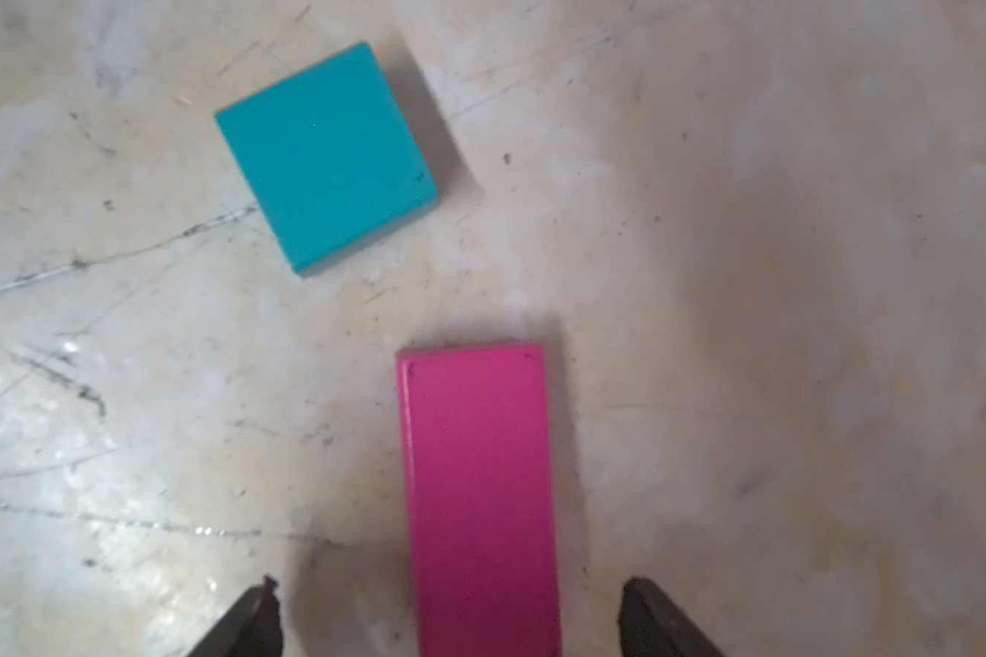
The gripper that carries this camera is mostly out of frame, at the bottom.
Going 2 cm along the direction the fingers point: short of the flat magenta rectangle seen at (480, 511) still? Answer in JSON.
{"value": false}
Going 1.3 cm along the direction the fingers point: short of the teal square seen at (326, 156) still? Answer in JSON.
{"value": true}
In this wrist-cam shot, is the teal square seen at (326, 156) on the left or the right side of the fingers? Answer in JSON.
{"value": "left"}
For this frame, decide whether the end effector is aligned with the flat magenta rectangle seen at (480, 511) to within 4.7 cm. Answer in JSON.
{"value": true}
